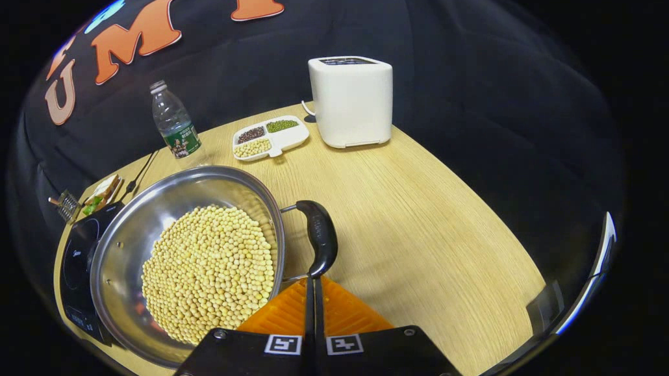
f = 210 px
**Question:** Any idea how far the spot at pixel (189, 191) is from the spot at pixel (343, 118) in cm?
**Answer:** 26.0 centimetres

**Question:** Any idea how far the spot at pixel (173, 260) is from the spot at pixel (219, 234) in cm?
**Answer:** 8.2 centimetres

**Question:** Any idea how far the spot at pixel (364, 78) is from the spot at pixel (332, 243) in cm?
**Answer:** 25.3 centimetres

**Question:** Is the spot at pixel (364, 78) nearer to the camera than the spot at pixel (173, 260), or the other way round?
**Answer:** The spot at pixel (173, 260)

